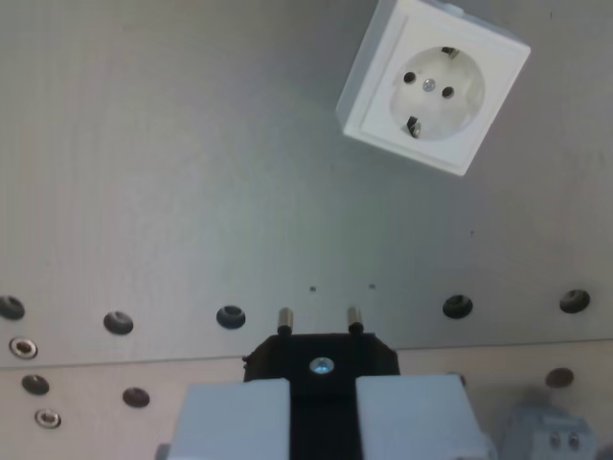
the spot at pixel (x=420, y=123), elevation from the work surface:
4.3 centimeters
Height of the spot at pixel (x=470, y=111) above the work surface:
4.7 centimeters
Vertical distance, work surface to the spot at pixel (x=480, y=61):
5.1 centimeters
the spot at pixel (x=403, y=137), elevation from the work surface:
5.1 centimeters
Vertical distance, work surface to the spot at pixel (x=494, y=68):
5.1 centimeters
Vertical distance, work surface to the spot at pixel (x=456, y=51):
4.9 centimeters
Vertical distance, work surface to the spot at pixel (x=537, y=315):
0.0 centimeters
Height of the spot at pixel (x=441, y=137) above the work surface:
4.9 centimeters
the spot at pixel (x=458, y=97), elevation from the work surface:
3.6 centimeters
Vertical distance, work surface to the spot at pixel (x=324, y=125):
0.0 centimeters
